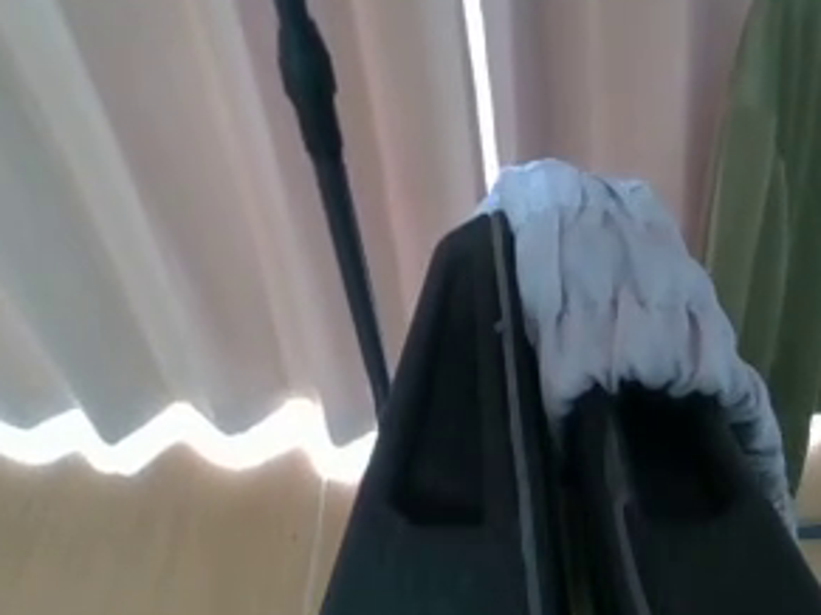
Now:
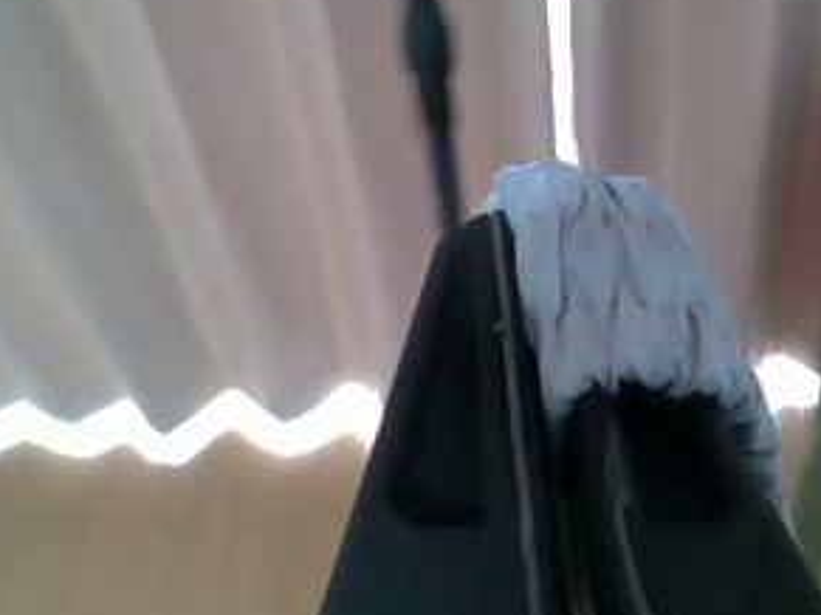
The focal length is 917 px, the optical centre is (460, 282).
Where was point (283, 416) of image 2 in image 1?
[229, 430]
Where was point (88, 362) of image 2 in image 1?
[40, 372]
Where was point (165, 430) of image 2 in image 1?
[113, 441]
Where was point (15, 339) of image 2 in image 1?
out of view
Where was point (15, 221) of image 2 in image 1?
out of view
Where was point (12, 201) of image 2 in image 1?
out of view
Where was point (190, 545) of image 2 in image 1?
[136, 555]
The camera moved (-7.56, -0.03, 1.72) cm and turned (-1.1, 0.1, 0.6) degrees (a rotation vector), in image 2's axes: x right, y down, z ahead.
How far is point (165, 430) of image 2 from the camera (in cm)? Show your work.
Same point in image 1: (113, 441)
Lens distortion: small
Without the rotation = (113, 441) rotated by (1.1, -0.1, -0.6) degrees = (114, 427)
Disparity in x = 114 - 165 = -51 px
Pixels from centre = 114 - 460 = -346 px
Depth = (focal length * move right - pixels from centre * move ahead) / disparity = (917 * (-7.56) - (-346) * 1.72) / (-51) = (-6932.52 - (-595.12)) / (-51) = -6337.4 / (-51) = 124.3 cm
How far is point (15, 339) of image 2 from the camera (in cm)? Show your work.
Same point in image 1: out of view, so can't triangulate
Depth ≈ 112.3 cm
